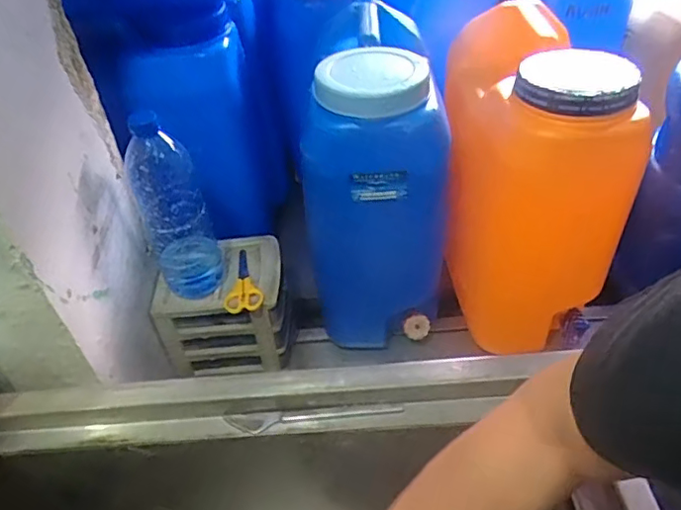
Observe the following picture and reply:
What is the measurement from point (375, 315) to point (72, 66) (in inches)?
19.75

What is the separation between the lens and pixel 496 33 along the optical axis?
2.494 feet

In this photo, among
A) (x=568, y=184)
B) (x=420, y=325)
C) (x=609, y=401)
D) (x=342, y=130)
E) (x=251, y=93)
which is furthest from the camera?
(x=251, y=93)

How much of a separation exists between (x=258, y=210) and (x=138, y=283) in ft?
0.926

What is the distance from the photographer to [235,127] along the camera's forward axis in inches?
34.80

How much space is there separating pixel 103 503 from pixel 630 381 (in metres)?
0.571

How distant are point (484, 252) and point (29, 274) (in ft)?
1.961

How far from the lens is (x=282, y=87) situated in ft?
3.128

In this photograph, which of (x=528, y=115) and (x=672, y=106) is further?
(x=672, y=106)

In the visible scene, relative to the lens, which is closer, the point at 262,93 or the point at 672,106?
the point at 672,106

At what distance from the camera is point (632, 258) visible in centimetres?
84.4

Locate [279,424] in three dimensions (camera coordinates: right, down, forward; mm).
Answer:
(-57, 160, 534)

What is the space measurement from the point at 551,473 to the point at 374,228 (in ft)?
1.302

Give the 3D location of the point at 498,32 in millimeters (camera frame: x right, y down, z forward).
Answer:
(211, -298, 756)

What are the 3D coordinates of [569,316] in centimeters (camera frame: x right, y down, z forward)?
(33.1, 8.9, 81.7)

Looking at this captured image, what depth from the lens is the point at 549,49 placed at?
665 millimetres

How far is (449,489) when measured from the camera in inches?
15.51

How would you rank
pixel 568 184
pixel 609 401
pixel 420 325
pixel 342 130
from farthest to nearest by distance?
pixel 420 325 → pixel 568 184 → pixel 342 130 → pixel 609 401

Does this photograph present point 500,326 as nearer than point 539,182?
No

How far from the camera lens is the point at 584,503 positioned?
459 millimetres

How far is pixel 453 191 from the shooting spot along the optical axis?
0.766m

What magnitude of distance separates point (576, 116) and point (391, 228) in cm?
24.4

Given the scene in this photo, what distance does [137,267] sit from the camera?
733mm
